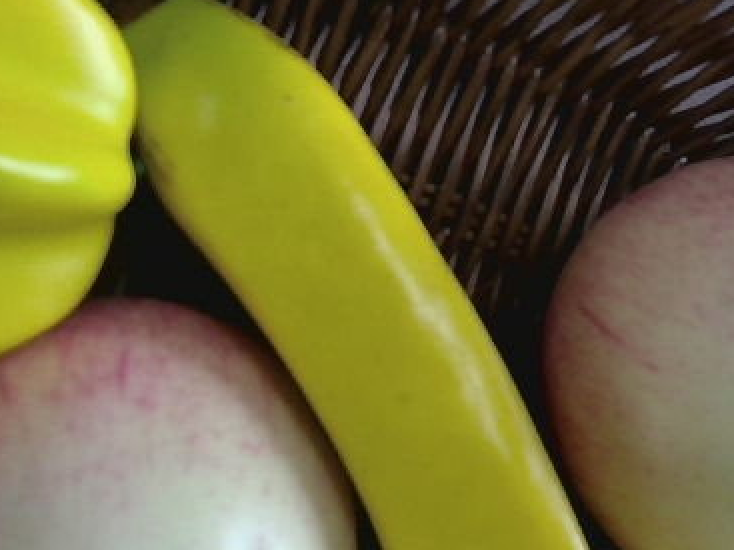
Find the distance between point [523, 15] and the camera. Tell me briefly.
The distance from the camera to point [523, 15] is 0.167 m.
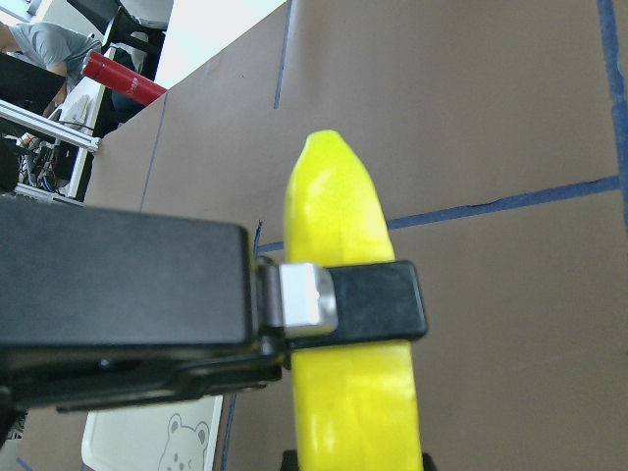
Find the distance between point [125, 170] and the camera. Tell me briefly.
The distance from the camera to point [125, 170] is 1.023 m.
